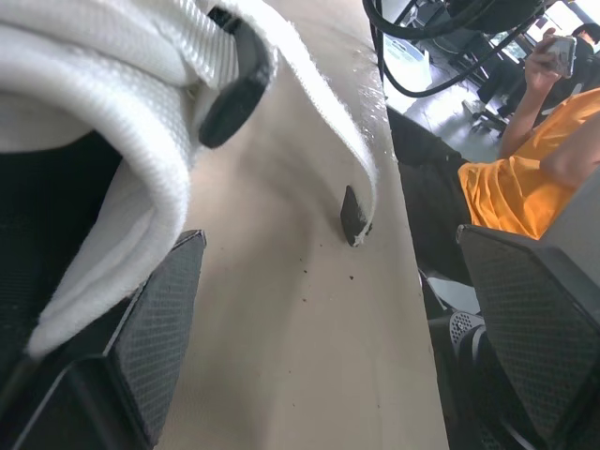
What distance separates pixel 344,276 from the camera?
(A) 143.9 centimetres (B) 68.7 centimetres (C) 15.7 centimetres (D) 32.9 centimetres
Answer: C
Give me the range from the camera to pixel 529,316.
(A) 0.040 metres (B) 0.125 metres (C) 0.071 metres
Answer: C
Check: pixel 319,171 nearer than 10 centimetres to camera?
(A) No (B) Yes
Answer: A
